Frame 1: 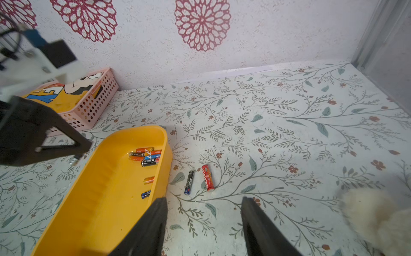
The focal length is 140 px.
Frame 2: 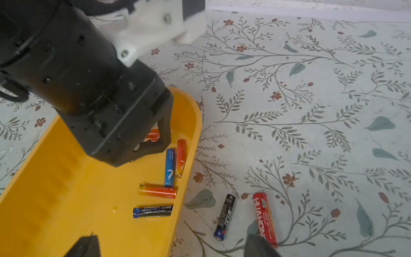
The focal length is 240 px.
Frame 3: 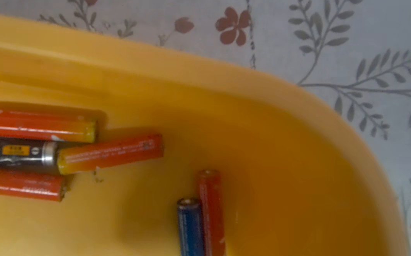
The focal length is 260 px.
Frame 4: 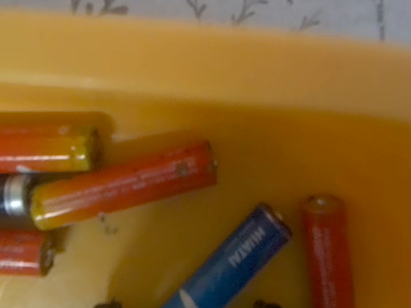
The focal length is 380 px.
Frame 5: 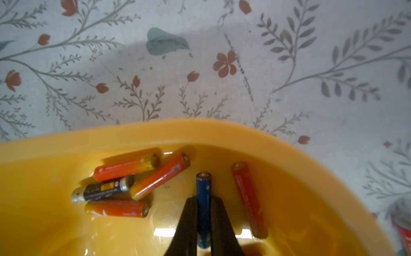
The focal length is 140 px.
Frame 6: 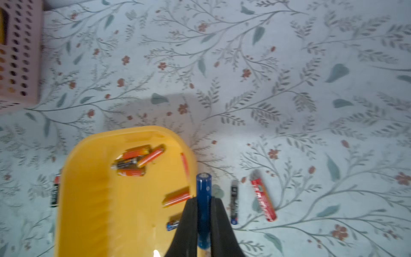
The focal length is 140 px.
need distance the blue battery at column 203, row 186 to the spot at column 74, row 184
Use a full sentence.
The distance of the blue battery at column 203, row 186 from the spot at column 74, row 184 is about 190 mm.

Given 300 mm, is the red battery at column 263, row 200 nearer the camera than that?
yes

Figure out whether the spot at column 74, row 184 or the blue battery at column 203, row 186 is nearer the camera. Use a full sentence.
Weighing the blue battery at column 203, row 186 against the spot at column 74, row 184 for camera distance, the nearer is the blue battery at column 203, row 186.

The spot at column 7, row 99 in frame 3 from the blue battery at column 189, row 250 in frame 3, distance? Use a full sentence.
distance from the spot at column 7, row 99 in frame 3 to the blue battery at column 189, row 250 in frame 3 is roughly 97 mm

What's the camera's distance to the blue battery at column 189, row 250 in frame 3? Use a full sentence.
Measured from the camera, the blue battery at column 189, row 250 in frame 3 is 112 mm away.

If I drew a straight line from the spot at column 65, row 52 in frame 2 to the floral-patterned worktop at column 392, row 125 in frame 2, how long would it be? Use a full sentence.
The spot at column 65, row 52 in frame 2 and the floral-patterned worktop at column 392, row 125 in frame 2 sit about 351 mm from each other.

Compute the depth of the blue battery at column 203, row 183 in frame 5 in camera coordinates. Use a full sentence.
The camera sees the blue battery at column 203, row 183 in frame 5 at a depth of 88 mm.

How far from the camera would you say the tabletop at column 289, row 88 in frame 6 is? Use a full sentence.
Judging by eye, the tabletop at column 289, row 88 in frame 6 is 202 mm from the camera.

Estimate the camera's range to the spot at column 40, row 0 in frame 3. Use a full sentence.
The camera sees the spot at column 40, row 0 in frame 3 at a depth of 99 mm.

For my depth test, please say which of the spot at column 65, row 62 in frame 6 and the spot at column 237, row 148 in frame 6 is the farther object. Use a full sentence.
From the camera's viewpoint, the farther of the spot at column 65, row 62 in frame 6 and the spot at column 237, row 148 in frame 6 is the spot at column 65, row 62 in frame 6.

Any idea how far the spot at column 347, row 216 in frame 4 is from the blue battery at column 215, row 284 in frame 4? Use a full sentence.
The distance separating the spot at column 347, row 216 in frame 4 and the blue battery at column 215, row 284 in frame 4 is roughly 36 mm.

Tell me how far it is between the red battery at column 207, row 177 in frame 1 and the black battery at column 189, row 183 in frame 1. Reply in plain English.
Straight-line distance, the red battery at column 207, row 177 in frame 1 to the black battery at column 189, row 183 in frame 1: 38 mm.

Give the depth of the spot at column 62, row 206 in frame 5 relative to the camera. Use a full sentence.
Relative to the camera, the spot at column 62, row 206 in frame 5 sits at a depth of 100 mm.

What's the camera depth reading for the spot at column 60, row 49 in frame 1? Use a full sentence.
The range from the camera to the spot at column 60, row 49 in frame 1 is 181 mm.

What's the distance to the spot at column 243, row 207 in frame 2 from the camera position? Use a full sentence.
The distance between the lens and the spot at column 243, row 207 in frame 2 is 266 mm.

